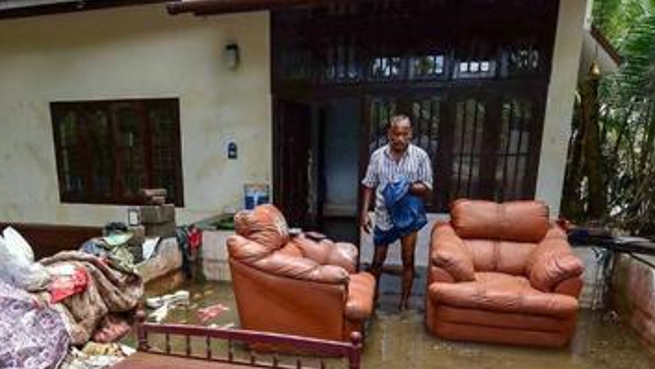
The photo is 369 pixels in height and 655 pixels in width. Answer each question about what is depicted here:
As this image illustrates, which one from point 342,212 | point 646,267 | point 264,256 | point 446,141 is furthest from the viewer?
point 342,212

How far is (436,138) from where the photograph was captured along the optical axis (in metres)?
5.15

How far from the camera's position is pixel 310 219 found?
6426 millimetres

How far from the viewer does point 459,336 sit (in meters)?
3.72

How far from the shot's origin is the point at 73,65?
234 inches

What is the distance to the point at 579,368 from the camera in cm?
341

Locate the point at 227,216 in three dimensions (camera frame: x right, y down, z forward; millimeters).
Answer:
(-1236, 387, 5665)

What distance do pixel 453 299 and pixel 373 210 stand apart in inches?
46.7

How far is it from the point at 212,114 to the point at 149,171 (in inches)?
46.5

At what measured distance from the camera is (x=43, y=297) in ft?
10.1

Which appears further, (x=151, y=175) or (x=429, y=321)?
(x=151, y=175)

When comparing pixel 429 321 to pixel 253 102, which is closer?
pixel 429 321

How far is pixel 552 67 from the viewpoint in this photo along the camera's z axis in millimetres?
4820

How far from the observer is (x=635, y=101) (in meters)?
5.57

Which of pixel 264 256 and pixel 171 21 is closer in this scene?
pixel 264 256

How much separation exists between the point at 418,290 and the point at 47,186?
5139mm

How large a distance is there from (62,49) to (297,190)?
3.54m

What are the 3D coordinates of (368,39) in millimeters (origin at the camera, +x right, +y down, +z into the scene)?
(399, -1514, 5164)

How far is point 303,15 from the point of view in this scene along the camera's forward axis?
531cm

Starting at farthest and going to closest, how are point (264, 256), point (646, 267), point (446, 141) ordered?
point (446, 141)
point (646, 267)
point (264, 256)

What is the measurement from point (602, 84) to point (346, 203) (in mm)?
3900

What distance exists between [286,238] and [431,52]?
2572mm

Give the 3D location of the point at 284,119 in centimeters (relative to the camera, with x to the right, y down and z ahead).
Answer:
(-53, -76, 563)
